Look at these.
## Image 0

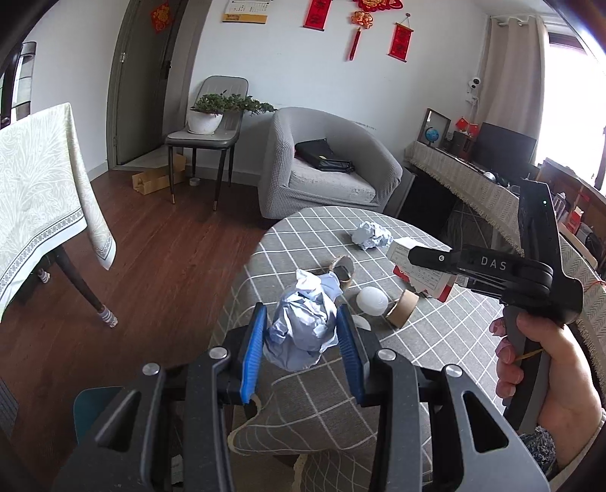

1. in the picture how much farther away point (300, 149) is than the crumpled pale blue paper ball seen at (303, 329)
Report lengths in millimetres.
Around 1216 mm
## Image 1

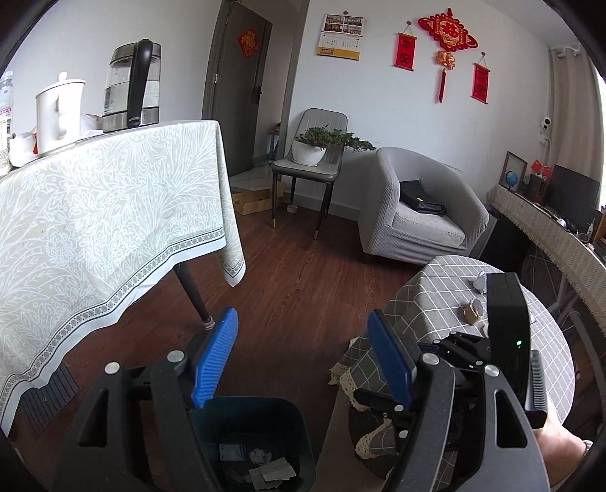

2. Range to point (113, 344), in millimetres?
Around 624 mm
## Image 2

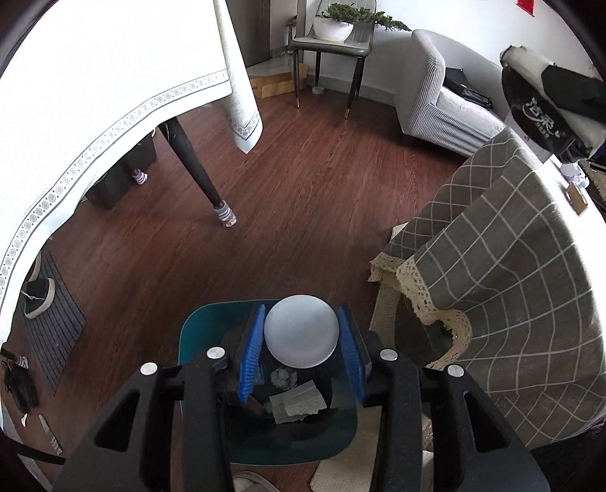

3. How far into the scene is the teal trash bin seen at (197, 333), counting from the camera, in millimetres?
Around 303 mm
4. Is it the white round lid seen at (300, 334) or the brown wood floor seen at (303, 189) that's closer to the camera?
The white round lid
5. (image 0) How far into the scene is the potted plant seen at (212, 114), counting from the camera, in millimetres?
Around 1106 mm
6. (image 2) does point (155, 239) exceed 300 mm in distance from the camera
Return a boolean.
True
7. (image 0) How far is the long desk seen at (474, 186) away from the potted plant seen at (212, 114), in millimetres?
Around 1487 mm
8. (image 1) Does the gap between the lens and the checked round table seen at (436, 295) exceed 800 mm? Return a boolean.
False
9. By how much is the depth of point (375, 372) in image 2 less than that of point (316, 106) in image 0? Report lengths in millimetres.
1327 mm
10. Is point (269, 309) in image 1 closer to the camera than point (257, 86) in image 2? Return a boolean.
True
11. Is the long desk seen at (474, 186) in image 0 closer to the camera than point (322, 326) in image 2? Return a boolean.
False
